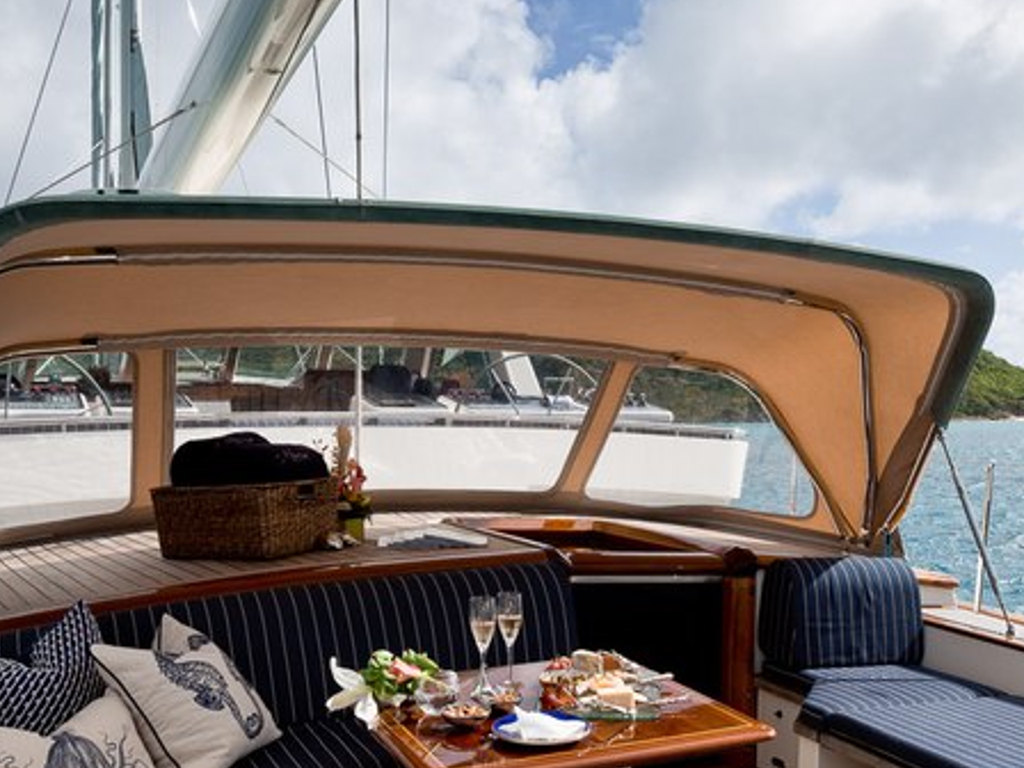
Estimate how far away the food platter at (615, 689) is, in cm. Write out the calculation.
Edge pixels: (538, 683), (676, 683)
Real size ≈ 35.7 cm
Apparent size = 676 − 538 = 138 px
Focal length ≈ 1030 px
Distance from the camera = focal length × real size ÷ apparent size = 1030 × 35.7 ÷ 138 = 266.5 cm
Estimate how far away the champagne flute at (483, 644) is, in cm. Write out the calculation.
Edge pixels: (480, 594), (485, 688)
Real size ≈ 24.1 cm
Apparent size = √((485 − 480)² + (688 − 594)²) = 94 px
Distance from the camera = focal length × real size ÷ apparent size = 1030 × 24.1 ÷ 94 = 264.1 cm
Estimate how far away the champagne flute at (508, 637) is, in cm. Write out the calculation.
Edge pixels: (506, 590), (514, 682)
Real size ≈ 23.7 cm
Apparent size = √((514 − 506)² + (682 − 590)²) = 92 px
Distance from the camera = focal length × real size ÷ apparent size = 1030 × 23.7 ÷ 92 = 265.3 cm
